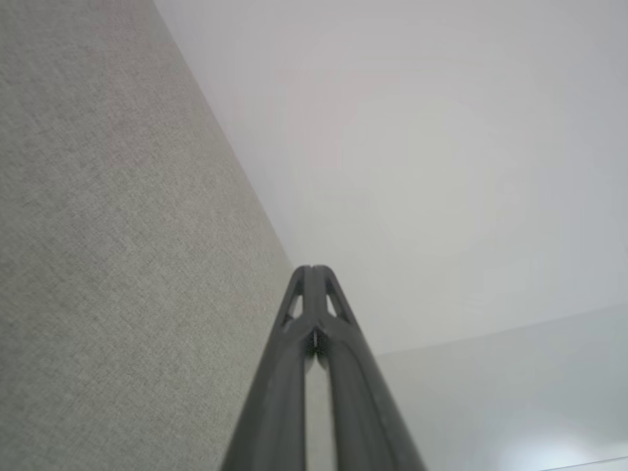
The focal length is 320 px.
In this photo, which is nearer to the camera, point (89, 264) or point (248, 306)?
point (89, 264)

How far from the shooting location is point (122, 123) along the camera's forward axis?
0.732 feet

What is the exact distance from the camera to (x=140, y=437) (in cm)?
17.3

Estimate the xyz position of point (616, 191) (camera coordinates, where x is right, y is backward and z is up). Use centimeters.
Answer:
(43.0, -43.5, 6.1)

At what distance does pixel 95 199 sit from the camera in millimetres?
183

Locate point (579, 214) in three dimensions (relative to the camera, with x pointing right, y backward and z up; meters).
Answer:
(0.398, -0.466, 0.031)

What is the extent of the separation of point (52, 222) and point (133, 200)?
2.26 inches

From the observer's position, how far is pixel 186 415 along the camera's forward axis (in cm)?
20.3

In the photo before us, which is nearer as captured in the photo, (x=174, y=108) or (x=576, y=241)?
(x=174, y=108)

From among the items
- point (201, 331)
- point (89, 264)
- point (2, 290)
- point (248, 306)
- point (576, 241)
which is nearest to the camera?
point (2, 290)

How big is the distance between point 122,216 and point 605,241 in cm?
64.1

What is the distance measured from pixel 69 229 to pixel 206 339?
119 millimetres

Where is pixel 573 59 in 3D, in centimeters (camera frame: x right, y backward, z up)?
(31.5, -36.6, 21.3)

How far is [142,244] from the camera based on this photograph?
8.13 inches

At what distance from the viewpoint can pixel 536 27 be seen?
36.8 cm

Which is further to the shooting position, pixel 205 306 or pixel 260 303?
pixel 260 303

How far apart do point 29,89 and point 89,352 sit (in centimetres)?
14.5

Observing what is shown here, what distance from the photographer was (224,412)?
23.4 cm

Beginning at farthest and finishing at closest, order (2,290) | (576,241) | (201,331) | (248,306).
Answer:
(576,241) → (248,306) → (201,331) → (2,290)

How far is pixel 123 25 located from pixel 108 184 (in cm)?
17.4

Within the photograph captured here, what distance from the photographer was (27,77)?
165 millimetres

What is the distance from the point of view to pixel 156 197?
231 mm

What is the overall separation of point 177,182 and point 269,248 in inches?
6.87
